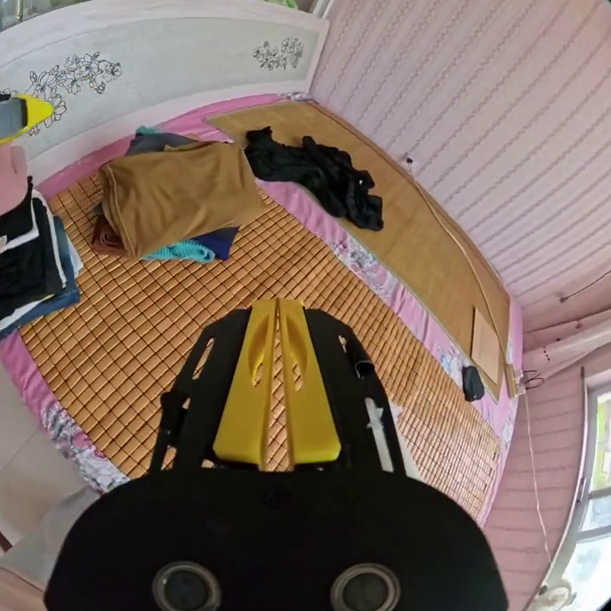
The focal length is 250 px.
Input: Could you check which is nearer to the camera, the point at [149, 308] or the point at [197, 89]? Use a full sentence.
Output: Comparing how far the point at [149, 308] and the point at [197, 89] are from the camera, the nearer is the point at [149, 308].
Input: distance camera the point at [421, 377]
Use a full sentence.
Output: In this image, the depth of the point at [421, 377] is roughly 28.9 inches.
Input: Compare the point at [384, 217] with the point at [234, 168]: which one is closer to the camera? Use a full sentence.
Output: Depth-wise, of the point at [384, 217] and the point at [234, 168], the nearer is the point at [234, 168].
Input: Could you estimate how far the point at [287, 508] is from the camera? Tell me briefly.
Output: The point at [287, 508] is at a depth of 1.7 inches.
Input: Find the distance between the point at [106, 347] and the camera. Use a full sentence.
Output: The point at [106, 347] appears at a camera distance of 15.8 inches.
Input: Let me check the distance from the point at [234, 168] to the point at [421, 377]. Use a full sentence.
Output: In the real scene, the point at [234, 168] and the point at [421, 377] are separated by 30.4 inches, point to point.
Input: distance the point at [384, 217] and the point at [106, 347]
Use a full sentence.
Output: The direct distance between the point at [384, 217] and the point at [106, 347] works out to 40.2 inches.
